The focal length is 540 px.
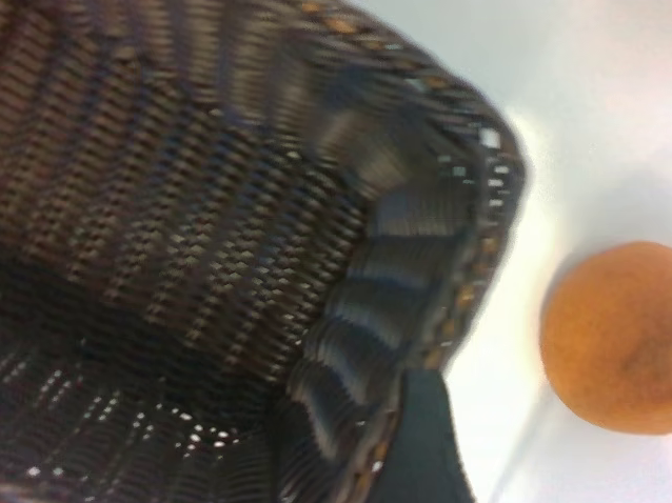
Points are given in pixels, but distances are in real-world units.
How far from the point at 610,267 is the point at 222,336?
22.6 cm

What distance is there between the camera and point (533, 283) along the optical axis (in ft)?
1.084

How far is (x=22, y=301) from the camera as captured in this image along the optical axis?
28.5 centimetres

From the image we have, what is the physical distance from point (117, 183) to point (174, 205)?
3.2cm

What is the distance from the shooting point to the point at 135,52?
0.289 meters

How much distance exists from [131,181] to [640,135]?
1.007 ft

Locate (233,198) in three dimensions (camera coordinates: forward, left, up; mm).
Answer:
(303, 57, 30)

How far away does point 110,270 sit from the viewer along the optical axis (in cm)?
29.4

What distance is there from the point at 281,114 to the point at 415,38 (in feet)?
0.319

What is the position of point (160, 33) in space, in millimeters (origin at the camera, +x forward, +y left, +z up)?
(275, 89, 111)

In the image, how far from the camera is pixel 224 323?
0.303 m

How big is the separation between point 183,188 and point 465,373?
19.5cm

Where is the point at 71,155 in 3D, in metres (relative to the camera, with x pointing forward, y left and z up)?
(0.290, 0.141, 0.051)

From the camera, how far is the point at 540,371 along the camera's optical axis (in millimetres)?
333

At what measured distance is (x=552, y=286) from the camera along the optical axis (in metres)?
0.332

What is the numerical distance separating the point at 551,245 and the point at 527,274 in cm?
2.3

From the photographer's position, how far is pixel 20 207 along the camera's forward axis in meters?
0.288

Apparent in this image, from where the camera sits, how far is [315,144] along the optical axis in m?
0.300
